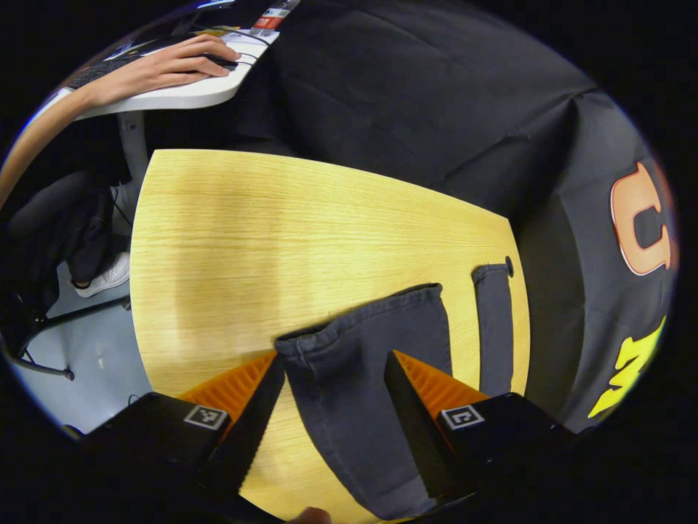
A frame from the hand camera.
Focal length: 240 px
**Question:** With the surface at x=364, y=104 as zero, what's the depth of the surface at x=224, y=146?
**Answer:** 0.150 meters

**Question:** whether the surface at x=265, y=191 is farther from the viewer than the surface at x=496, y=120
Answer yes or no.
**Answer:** no

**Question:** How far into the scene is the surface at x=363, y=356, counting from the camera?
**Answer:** 0.170 meters

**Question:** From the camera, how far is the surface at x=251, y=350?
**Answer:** 0.134 meters

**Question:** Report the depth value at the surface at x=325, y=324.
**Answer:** 0.166 meters

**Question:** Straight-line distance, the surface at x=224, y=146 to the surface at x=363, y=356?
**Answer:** 0.842 meters

